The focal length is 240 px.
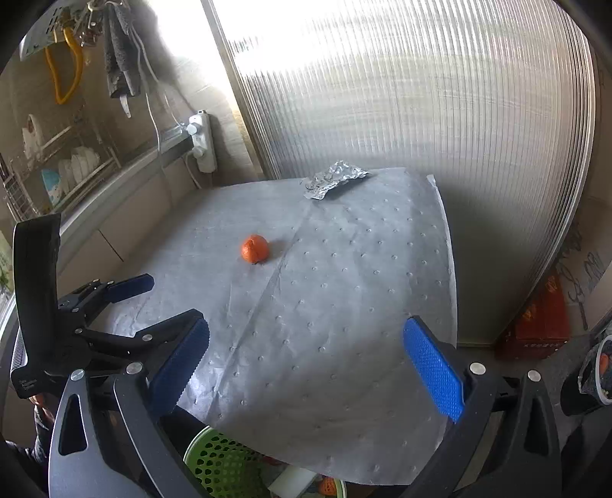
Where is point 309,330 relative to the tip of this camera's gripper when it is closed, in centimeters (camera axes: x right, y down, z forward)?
(0.3, 3.3, 7.5)

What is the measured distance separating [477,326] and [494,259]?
1.083ft

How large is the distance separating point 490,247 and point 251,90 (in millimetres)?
627

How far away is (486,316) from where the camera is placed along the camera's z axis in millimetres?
575

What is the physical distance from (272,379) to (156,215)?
49.6 centimetres

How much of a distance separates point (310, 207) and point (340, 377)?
0.808 feet

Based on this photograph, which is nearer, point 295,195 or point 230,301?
point 230,301

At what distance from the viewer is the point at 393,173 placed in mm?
365

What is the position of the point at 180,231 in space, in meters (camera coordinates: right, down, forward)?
(-0.242, -0.041, 0.413)

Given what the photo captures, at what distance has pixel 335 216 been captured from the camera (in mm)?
316

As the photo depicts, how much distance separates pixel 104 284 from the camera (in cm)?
17.1

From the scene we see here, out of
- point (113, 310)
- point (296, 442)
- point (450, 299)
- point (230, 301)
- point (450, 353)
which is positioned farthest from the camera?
point (113, 310)

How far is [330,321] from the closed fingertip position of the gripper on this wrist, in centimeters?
8.3

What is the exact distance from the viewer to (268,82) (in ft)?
1.221

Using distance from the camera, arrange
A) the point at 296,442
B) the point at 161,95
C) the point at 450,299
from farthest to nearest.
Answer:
the point at 161,95
the point at 450,299
the point at 296,442

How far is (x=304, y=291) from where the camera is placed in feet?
0.778

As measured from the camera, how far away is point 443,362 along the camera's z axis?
0.226 ft

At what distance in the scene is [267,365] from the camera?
0.618 feet

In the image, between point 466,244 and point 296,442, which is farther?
point 466,244

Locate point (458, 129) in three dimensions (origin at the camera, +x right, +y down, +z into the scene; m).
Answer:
(0.270, -0.218, 0.310)

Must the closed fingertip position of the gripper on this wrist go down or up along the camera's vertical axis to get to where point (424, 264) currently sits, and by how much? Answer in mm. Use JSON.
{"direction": "up", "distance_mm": 24}

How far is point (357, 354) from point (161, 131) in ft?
2.445

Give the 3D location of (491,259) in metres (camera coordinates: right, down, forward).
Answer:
(0.457, 0.016, 0.445)

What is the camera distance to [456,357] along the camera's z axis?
7.0cm

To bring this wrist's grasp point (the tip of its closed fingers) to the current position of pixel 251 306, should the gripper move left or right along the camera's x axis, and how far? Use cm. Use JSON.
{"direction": "left", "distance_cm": 5.7}

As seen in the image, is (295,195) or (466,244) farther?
(466,244)

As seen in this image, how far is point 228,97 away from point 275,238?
309 mm
